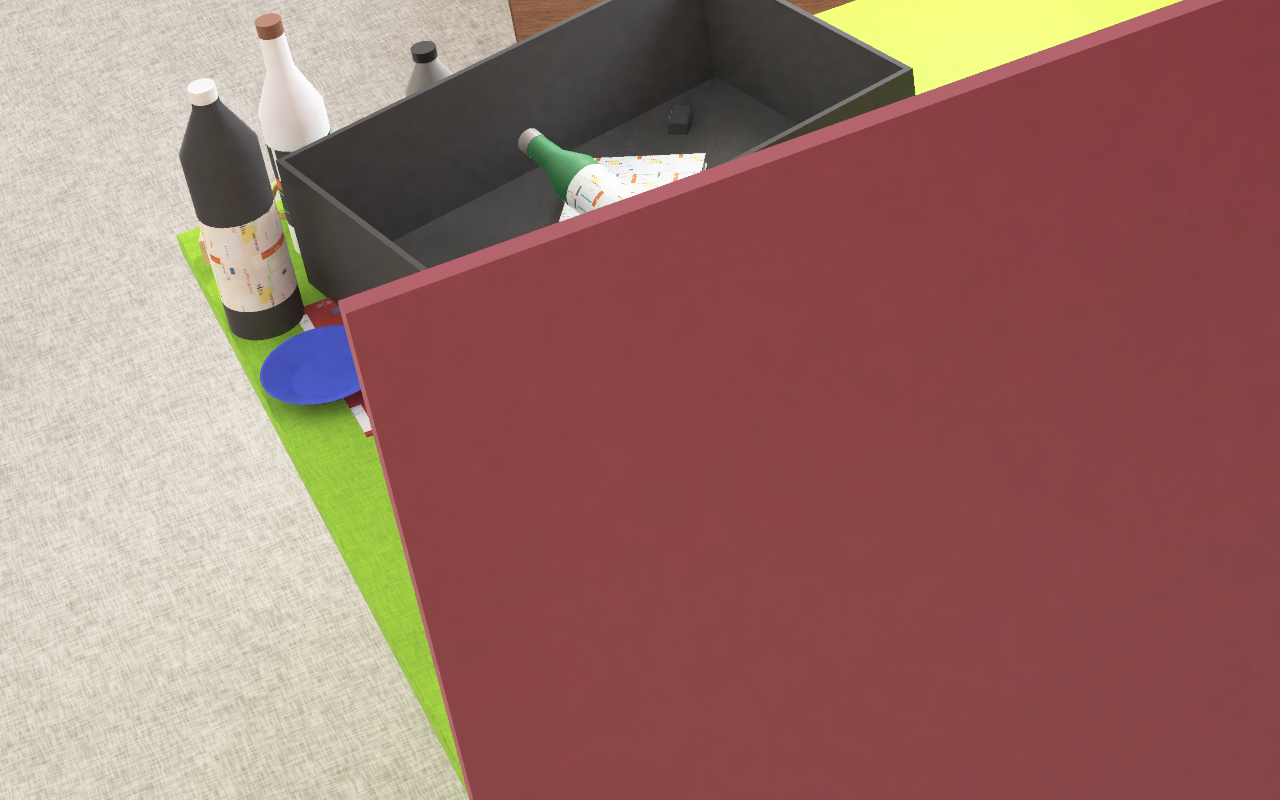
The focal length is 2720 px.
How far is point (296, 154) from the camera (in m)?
3.067
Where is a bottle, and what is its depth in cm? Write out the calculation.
Position in the image: (238, 219)
Edge pixels: (198, 219), (273, 197)
Size in the image = sqrt((273 - 198)**2 + (219 - 197)**2) = 78 px
Physical size ~ 8.5 cm
Distance from the camera = focal length * physical size / size in the image = 2720 * 8.5 / 78 = 296.4 cm
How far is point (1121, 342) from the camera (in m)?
2.406
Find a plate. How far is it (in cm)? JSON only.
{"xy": [311, 368], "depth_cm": 302.0}
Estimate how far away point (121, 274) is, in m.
4.632
